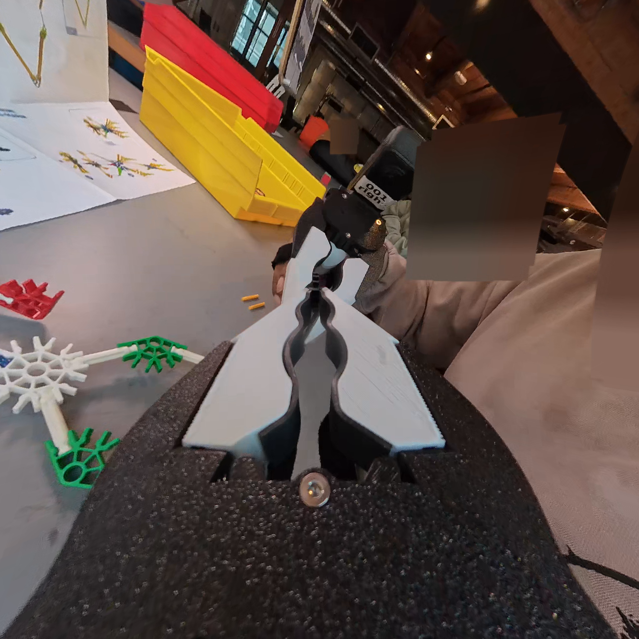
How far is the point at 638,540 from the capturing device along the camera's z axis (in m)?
0.156

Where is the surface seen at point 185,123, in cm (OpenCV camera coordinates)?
(-20.9, -30.5, 41.8)

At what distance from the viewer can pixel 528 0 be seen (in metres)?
2.581

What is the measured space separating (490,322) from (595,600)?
0.847ft

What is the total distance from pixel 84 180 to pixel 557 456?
49.1cm

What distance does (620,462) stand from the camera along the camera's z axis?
0.601ft

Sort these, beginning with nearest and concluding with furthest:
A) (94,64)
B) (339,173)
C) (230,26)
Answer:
(94,64) → (339,173) → (230,26)

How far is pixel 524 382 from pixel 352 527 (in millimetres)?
291

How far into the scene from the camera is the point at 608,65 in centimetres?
280.0

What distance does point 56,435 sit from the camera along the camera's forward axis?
12.3 centimetres

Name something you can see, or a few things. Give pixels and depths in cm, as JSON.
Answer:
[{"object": "red bin", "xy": [214, 65], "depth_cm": 57.5}]

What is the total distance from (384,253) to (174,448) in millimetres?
254

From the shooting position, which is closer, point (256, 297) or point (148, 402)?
point (148, 402)

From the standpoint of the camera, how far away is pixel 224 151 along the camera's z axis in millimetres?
396

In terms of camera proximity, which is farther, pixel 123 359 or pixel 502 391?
pixel 502 391

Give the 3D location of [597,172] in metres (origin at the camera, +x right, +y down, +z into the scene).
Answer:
(3.487, -1.845, 3.358)

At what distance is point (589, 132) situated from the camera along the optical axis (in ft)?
10.289

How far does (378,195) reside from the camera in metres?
0.255
